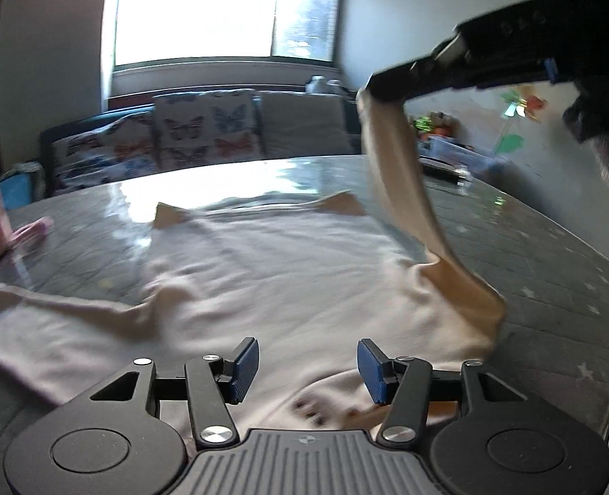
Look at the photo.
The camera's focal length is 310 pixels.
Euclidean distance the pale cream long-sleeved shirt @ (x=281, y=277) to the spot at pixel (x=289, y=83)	2.76 m
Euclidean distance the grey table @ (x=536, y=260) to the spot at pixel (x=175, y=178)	0.62 m
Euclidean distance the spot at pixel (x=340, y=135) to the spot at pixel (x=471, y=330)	1.98 m
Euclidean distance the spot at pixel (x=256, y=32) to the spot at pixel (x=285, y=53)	0.35 m
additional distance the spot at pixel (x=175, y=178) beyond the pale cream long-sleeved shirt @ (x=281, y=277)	0.23 m
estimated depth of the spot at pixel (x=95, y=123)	1.40 m
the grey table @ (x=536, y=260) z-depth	0.37 m
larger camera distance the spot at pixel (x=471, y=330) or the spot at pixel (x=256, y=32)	the spot at pixel (x=256, y=32)
